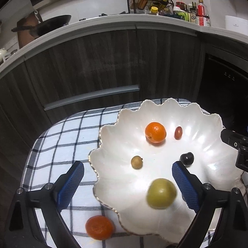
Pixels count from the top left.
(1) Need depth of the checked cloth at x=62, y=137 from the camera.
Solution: 11.9 inches
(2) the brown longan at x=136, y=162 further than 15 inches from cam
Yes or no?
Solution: no
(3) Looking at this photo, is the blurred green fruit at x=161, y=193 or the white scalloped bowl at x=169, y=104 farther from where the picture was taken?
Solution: the white scalloped bowl
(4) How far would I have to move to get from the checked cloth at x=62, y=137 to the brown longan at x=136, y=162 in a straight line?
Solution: 8.8 inches
